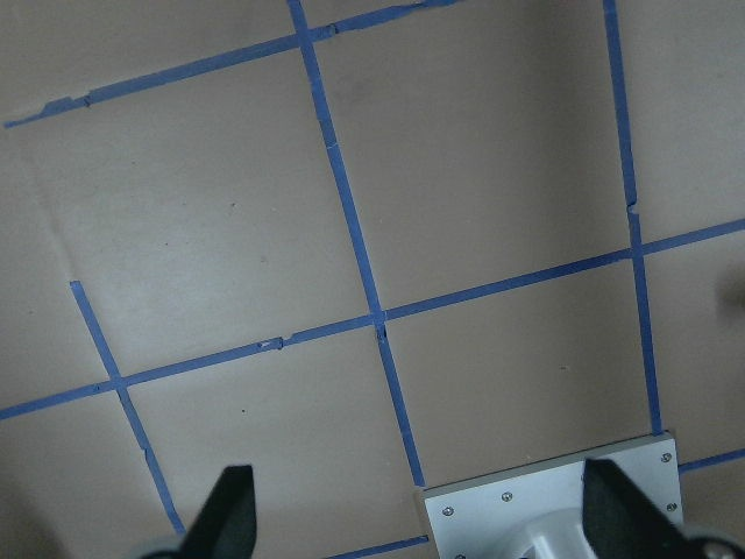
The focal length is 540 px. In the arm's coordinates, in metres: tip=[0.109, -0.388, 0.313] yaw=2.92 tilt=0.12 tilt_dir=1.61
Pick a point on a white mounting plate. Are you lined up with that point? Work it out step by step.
White mounting plate: pixel (541, 488)
Going straight down, the gripper lands at: (377, 264)
Gap right in the image ≈ 0.157 m
Gap up in the image ≈ -0.232 m
Image right, in the arm's axes = (cos(yaw), sin(yaw)) = (cos(2.92), sin(2.92)) = (-0.976, 0.220)
Image up, in the arm's axes = (-sin(yaw), cos(yaw)) = (-0.220, -0.976)
Move = gap right * image right + gap up * image up = 0.157 * (-0.976, 0.220) + (-0.232) * (-0.220, -0.976) = (-0.102, 0.261) m
New position = tip + move = (0.109, -0.388) + (-0.102, 0.261) = (0.007, -0.127) m
Distance to move = sqrt((-0.102)^2 + 0.261^2) = 0.280 m
Lined up (within 0.02 m)? 0.280 >= 0.02, so no
